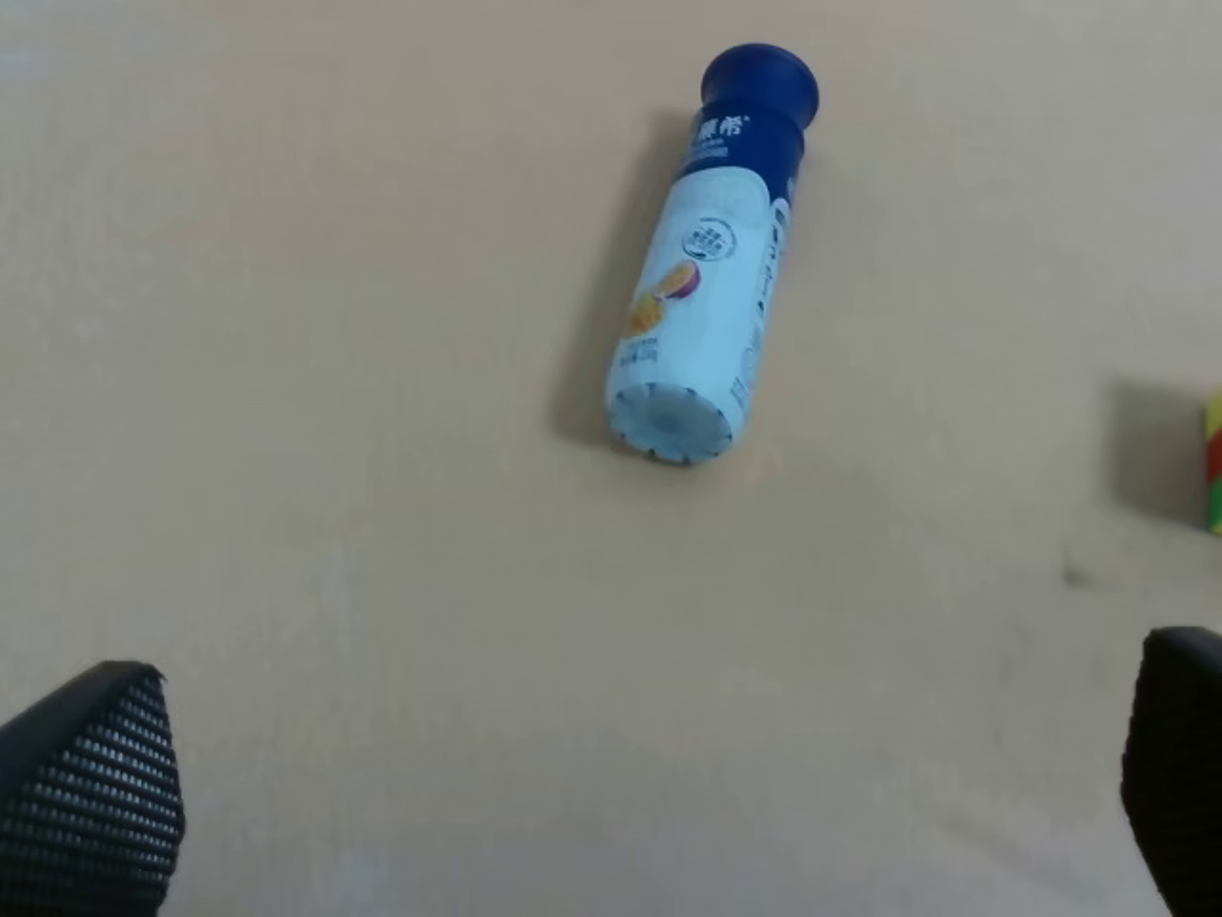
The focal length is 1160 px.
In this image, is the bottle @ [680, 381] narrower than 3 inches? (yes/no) yes
